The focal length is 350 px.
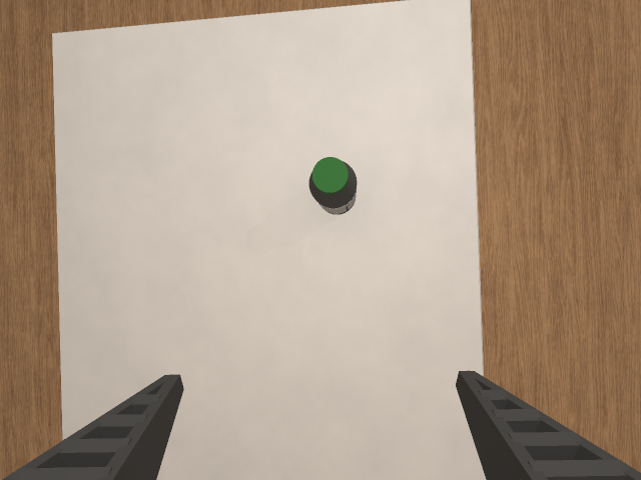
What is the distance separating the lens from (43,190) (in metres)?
1.413

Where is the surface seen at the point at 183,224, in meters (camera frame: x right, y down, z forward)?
(-0.174, -0.020, 0.441)

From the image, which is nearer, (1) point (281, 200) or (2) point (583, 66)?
(1) point (281, 200)

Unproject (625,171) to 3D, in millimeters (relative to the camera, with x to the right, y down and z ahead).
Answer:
(1069, -240, 1212)

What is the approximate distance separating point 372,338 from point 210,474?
26.8 cm

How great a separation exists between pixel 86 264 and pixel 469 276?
48.4 cm

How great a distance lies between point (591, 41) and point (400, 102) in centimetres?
129.9

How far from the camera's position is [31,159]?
1419mm

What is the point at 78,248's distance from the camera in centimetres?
45.4

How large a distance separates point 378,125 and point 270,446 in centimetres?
41.7

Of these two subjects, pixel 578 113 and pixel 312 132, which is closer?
pixel 312 132

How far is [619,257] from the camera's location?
1213 mm

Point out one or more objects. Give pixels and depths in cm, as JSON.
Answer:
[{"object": "bottle", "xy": [332, 183], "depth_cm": 28.9}]

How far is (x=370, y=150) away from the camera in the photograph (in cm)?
42.0

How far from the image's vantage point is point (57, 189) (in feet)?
1.499

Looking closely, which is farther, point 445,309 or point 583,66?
point 583,66

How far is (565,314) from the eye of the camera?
122.8 cm

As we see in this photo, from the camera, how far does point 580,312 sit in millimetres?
1223
